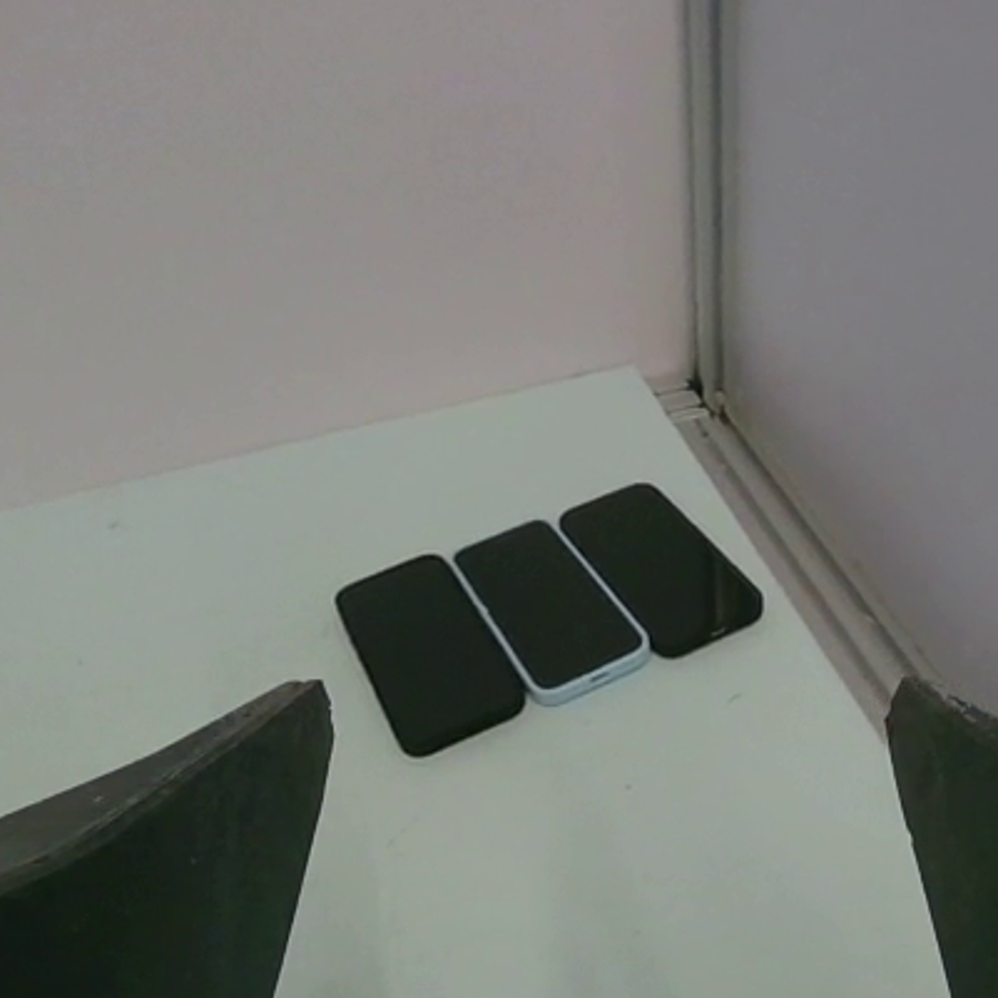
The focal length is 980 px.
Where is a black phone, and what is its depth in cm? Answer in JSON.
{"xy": [444, 683], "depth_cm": 55.3}
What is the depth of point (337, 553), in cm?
66.2
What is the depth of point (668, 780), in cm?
50.4
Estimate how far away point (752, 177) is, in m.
0.68
